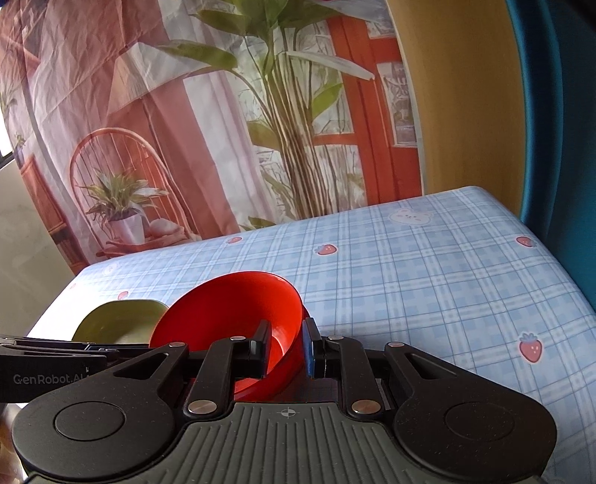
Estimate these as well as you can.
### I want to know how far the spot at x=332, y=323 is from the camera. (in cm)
Judging by eye, the spot at x=332, y=323 is 27.0 centimetres from the camera.

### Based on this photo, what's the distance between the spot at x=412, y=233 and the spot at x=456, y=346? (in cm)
Between the spot at x=412, y=233 and the spot at x=456, y=346, the distance is 18.8 centimetres.

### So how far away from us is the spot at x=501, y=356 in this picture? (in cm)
The range from the camera to the spot at x=501, y=356 is 17.1 centimetres.

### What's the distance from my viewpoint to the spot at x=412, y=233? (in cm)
From the lens, the spot at x=412, y=233 is about 35.0 centimetres away.

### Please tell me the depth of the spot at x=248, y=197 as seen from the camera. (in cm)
Seen from the camera, the spot at x=248, y=197 lies at a depth of 57.6 centimetres.

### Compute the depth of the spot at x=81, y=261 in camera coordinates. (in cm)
Along the camera's viewing axis, the spot at x=81, y=261 is 86.8 centimetres out.

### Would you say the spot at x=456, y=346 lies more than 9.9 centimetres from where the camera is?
yes

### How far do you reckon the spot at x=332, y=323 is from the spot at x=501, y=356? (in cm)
From the spot at x=332, y=323 to the spot at x=501, y=356 it is 16.9 centimetres.

